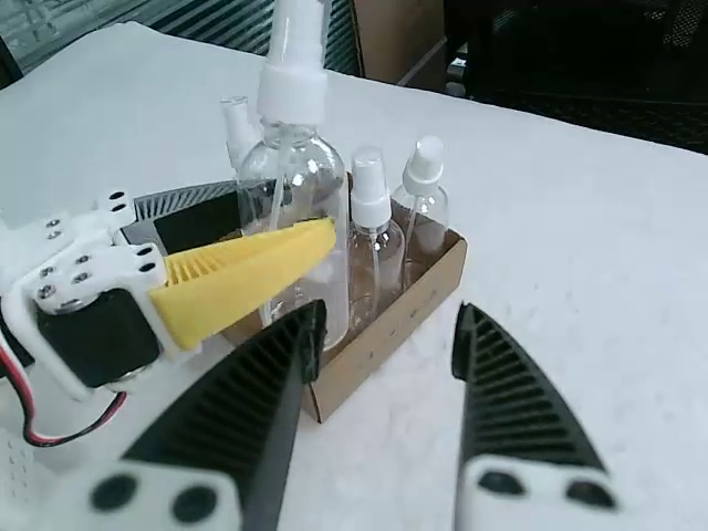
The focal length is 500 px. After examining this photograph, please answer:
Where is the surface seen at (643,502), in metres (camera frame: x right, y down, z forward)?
(0.165, 0.137, 0.280)

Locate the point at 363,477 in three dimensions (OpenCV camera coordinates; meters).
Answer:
(0.009, 0.133, 0.306)

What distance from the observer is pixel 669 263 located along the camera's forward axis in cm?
39.2

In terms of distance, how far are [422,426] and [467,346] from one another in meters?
0.22

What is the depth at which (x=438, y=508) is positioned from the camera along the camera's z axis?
0.951ft

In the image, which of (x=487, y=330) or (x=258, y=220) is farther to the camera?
(x=258, y=220)

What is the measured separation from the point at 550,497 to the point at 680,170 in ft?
1.61

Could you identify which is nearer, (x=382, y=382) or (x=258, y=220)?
(x=258, y=220)

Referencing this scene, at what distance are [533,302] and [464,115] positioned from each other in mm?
265

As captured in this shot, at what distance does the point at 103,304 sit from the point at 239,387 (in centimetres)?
8.9

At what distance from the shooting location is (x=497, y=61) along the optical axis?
2.245 feet

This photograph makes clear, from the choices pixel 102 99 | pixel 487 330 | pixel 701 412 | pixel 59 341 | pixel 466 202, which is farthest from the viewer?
pixel 102 99

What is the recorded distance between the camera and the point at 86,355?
175 millimetres

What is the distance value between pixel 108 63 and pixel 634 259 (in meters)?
0.74

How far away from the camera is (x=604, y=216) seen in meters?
0.43

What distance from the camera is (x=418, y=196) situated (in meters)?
0.31

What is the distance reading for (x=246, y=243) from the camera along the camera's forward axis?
0.19 meters

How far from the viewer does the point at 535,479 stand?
0.255ft

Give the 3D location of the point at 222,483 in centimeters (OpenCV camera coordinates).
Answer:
(-1.9, 3.4, 7.7)

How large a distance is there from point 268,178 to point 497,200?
0.31 metres

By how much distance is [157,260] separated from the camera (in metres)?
0.18

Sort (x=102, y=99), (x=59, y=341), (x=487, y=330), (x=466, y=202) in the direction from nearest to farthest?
(x=487, y=330) → (x=59, y=341) → (x=466, y=202) → (x=102, y=99)

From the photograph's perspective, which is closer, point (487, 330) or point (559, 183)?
point (487, 330)
